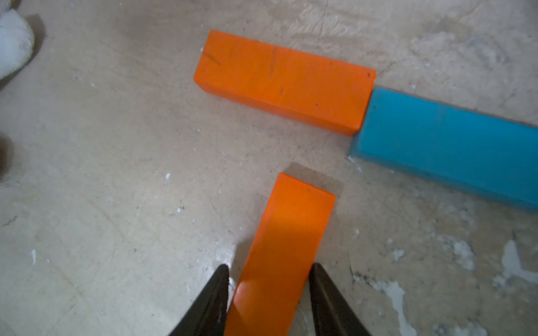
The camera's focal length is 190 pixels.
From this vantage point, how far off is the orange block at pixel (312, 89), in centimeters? Maybe 9.2 centimeters.
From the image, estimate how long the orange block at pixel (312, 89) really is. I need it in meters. 0.088 meters or so.
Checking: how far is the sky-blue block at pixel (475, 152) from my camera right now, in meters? 0.080 meters, roughly.
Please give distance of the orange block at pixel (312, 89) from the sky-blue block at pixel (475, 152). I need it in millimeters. approx 73 millimeters
